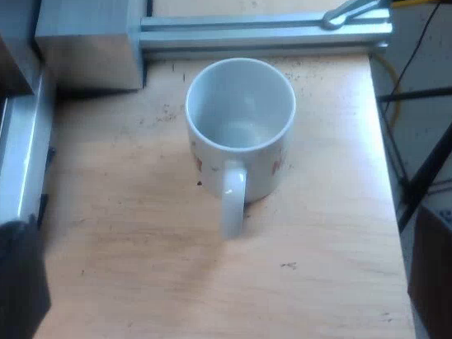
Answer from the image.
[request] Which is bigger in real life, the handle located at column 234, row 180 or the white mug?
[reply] the white mug
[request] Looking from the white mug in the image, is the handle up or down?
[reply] down
